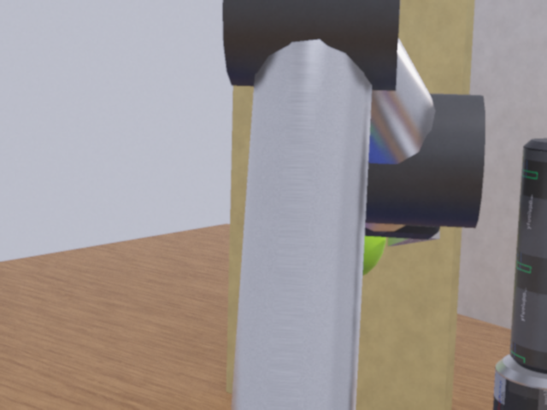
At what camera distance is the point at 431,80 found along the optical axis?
2748mm

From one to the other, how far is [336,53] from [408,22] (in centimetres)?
237.7

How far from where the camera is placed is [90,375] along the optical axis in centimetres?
351.1

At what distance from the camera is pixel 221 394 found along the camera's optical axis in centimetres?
335.2

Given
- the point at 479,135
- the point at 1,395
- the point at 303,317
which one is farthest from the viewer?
the point at 1,395

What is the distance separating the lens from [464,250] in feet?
14.717

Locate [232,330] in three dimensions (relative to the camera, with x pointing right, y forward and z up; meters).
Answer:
(-0.139, 3.318, -0.430)

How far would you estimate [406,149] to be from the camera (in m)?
0.532

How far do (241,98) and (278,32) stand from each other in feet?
8.991

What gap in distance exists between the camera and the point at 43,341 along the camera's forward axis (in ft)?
12.849

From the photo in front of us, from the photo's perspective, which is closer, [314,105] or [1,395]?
[314,105]

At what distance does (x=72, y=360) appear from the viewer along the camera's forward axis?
12.086 ft

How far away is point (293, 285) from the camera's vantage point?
1.474ft

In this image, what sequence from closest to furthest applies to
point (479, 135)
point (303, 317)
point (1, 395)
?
point (303, 317), point (479, 135), point (1, 395)

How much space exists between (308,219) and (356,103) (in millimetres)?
65

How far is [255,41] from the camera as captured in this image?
0.472 meters

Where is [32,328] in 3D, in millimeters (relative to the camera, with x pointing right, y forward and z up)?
(-1020, 4097, -524)

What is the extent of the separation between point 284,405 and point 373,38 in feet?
0.584

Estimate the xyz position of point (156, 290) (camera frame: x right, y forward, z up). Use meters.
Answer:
(-0.582, 4.825, -0.429)

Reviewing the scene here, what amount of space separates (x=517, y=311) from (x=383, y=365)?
2.421m

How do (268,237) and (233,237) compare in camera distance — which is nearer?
(268,237)

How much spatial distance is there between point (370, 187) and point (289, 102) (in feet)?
0.327
